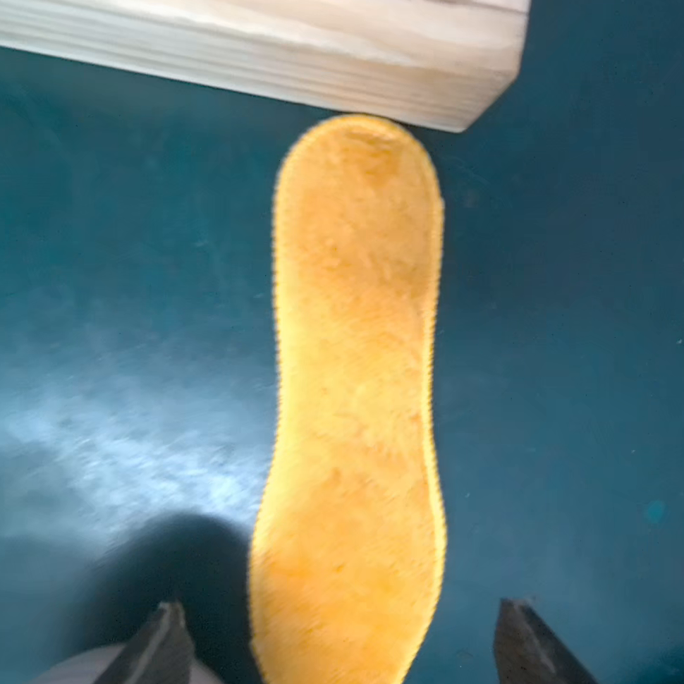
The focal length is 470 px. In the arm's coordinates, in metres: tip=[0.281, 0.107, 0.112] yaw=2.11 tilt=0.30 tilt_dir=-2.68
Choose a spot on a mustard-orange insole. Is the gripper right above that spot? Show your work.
Mustard-orange insole: pixel (351, 424)
Spot straight below the gripper: (333, 455)
Offset right in the image ≈ 0.007 m
Offset up in the image ≈ 0.011 m
Image right, in the arm's axes = (cos(yaw), sin(yaw)) = (cos(2.11), sin(2.11)) = (-0.513, 0.858)
Image up, in the arm's axes = (-sin(yaw), cos(yaw)) = (-0.858, -0.513)
Move = offset right * image right + offset up * image up = 0.007 * (-0.513, 0.858) + 0.011 * (-0.858, -0.513) = (-0.013, 0.000) m
Goal = tip + move = (0.281, 0.107) + (-0.013, 0.000) = (0.268, 0.107) m
Length of the move = sqrt((-0.013)^2 + 0.000^2) = 0.013 m
Lined up (within 0.02 m)? 0.013 < 0.02, so yes
